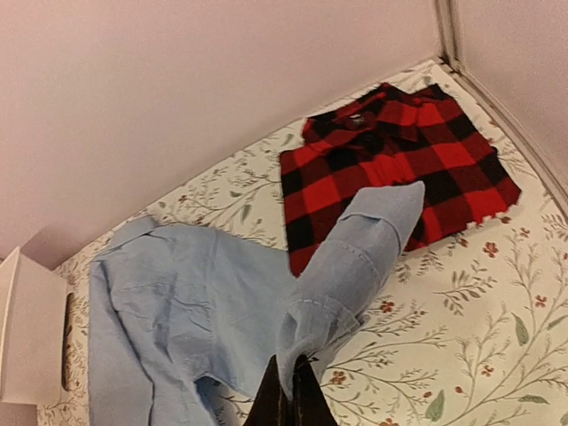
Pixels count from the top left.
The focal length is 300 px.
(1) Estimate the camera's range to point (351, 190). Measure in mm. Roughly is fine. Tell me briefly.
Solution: 323 mm, roughly.
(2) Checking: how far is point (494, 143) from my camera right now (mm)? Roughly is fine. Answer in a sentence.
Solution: It's roughly 311 mm from the lens.
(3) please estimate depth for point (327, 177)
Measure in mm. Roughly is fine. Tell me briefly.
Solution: Around 344 mm.
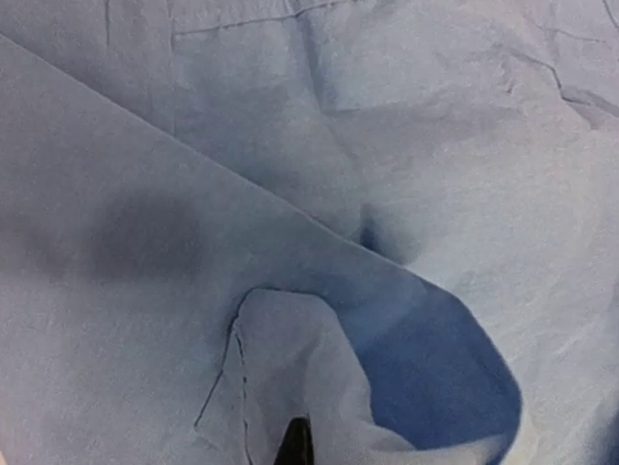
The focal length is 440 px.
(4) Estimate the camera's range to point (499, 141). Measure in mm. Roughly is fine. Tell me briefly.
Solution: 211 mm, roughly.
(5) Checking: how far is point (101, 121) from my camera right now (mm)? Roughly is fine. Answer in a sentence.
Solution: It's roughly 155 mm from the lens.
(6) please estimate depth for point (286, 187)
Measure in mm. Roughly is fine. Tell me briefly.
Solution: Around 184 mm.
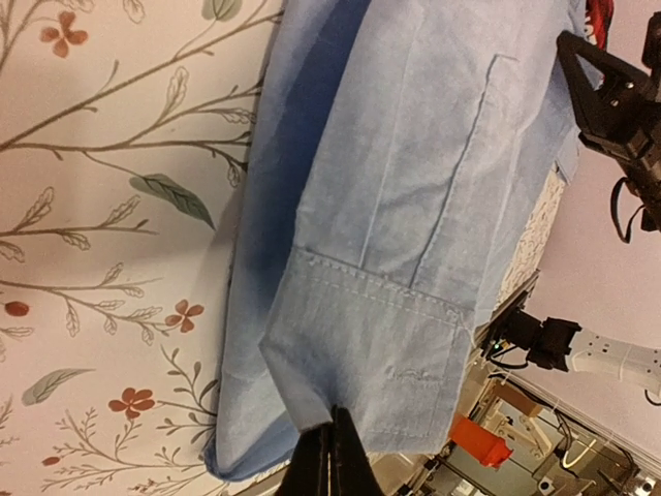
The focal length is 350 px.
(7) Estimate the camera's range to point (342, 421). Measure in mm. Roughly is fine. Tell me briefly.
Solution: 82 mm, roughly.
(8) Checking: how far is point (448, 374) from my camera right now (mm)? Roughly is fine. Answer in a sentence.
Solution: It's roughly 107 mm from the lens.
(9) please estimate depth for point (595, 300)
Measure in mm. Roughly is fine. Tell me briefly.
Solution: Around 619 mm.
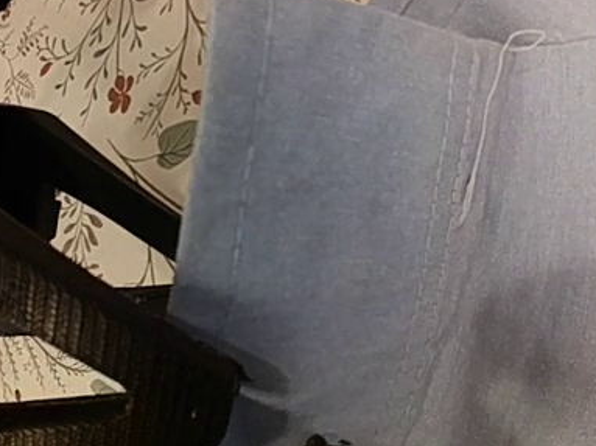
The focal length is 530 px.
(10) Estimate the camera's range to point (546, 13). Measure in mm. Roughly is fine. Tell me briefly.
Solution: 117 mm, roughly.
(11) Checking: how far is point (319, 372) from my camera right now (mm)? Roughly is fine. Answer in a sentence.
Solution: It's roughly 96 mm from the lens.
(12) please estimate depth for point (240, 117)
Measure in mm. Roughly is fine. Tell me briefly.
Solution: Around 73 mm.
